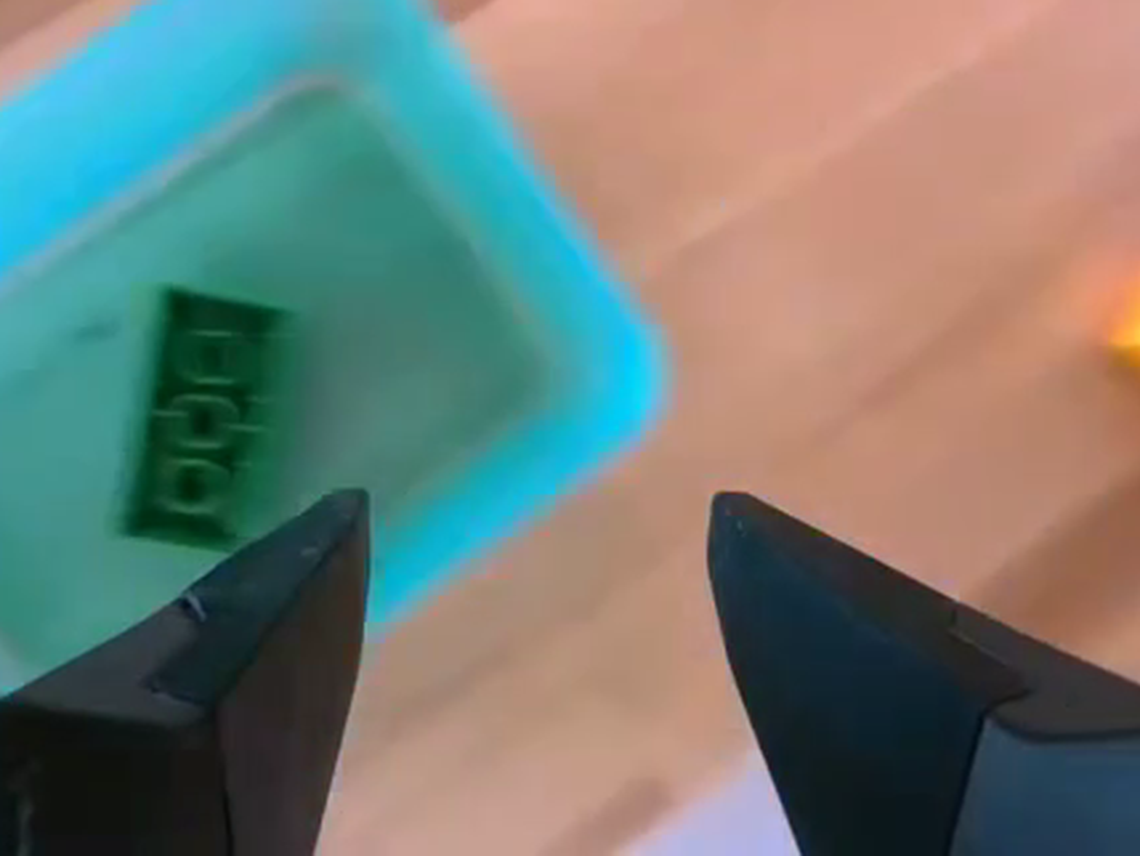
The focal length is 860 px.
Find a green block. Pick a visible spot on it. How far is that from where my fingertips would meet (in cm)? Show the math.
Where the fingertips would meet: pixel (556, 536), depth ≈ 11.0 cm
Green block: pixel (200, 455), depth ≈ 21.8 cm
Ahead = object depth - fingertip depth = 21.8 - 11.0 = 10.8 cm
Right of the fingertips ≈ -8.0 cm
Down from the fingertips ≈ -0.1 cm
Distance = sqrt(ahead^2 + right^2 + down^2) = sqrt(10.8^2 + (-8.0)^2 + (-0.1)^2) = 13.4 cm
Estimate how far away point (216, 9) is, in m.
0.185
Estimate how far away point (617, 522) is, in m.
0.252
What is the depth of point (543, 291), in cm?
23.9
